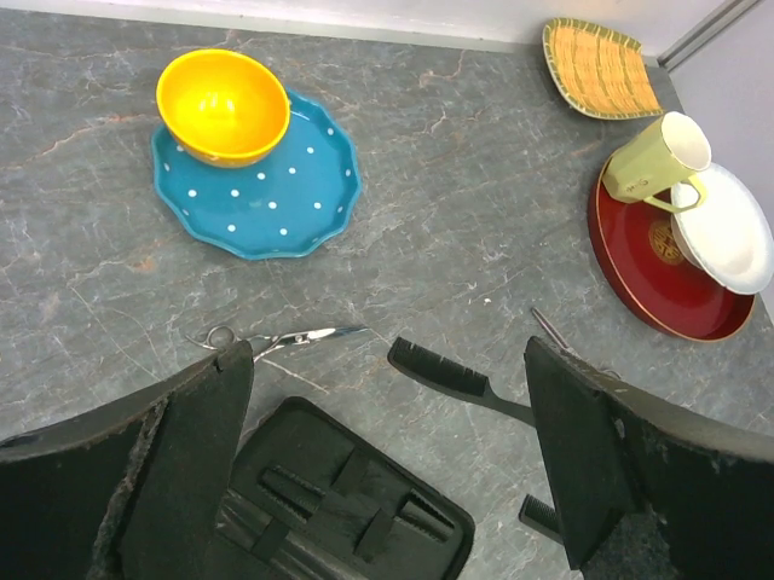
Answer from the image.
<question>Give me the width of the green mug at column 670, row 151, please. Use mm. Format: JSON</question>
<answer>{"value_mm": 106}</answer>
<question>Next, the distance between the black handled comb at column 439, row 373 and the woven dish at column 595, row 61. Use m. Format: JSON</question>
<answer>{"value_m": 0.56}</answer>
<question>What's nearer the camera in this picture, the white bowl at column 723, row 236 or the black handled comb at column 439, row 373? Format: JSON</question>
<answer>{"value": "black handled comb"}</answer>
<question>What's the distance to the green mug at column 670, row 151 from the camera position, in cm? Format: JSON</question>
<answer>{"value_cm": 55}</answer>
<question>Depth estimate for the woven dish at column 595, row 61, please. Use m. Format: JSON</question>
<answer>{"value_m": 0.72}</answer>
